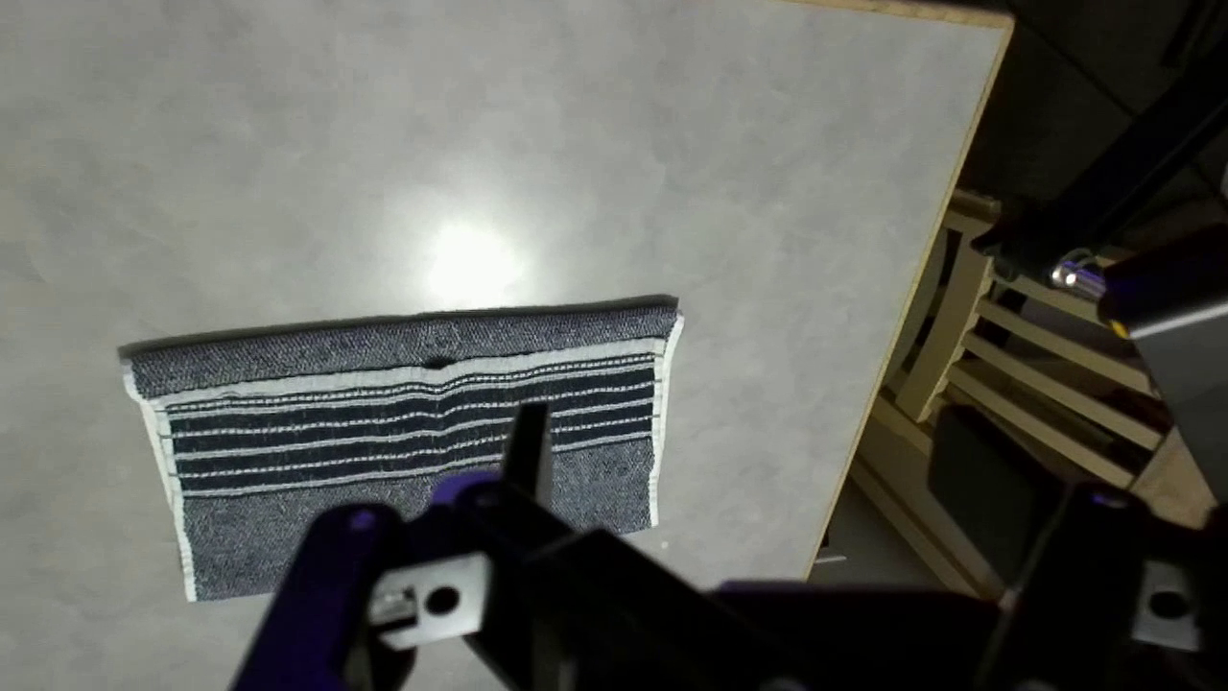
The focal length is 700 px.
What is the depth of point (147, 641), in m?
0.648
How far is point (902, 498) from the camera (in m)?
1.277
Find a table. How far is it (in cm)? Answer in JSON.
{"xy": [250, 193], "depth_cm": 46.6}
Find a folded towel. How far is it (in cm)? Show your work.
Location: (393, 430)
Edge pixels: (161, 473), (665, 410)
Apparent size = √((665 - 161)² + (473 - 410)²) = 508 px
Real size ≈ 40.9 cm
Distance = focal length · real size / apparent size = 700 · 40.9 / 508 = 56.4 cm
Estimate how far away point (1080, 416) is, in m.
0.951
